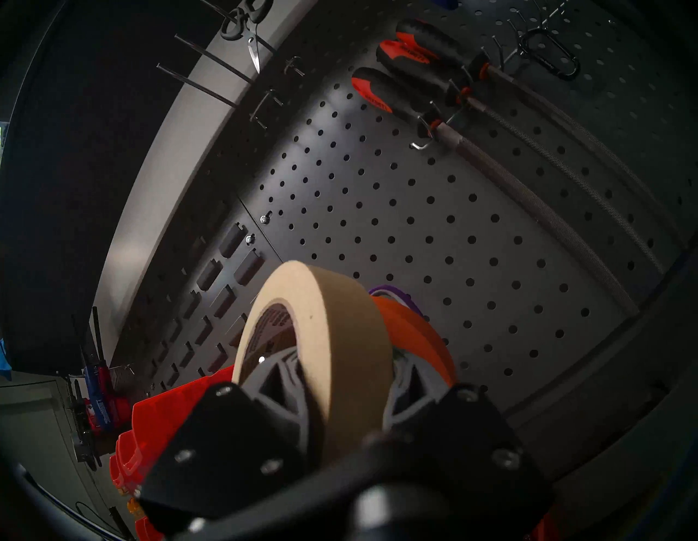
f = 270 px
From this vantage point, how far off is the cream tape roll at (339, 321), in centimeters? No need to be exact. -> 9 cm.
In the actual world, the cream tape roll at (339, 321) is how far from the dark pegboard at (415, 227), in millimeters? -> 173 mm.
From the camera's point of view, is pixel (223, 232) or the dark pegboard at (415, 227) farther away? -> Pixel (223, 232).
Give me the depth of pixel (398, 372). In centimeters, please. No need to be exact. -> 9 cm.
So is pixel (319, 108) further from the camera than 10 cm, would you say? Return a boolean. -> True
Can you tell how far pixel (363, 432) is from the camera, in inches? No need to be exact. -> 3 in.
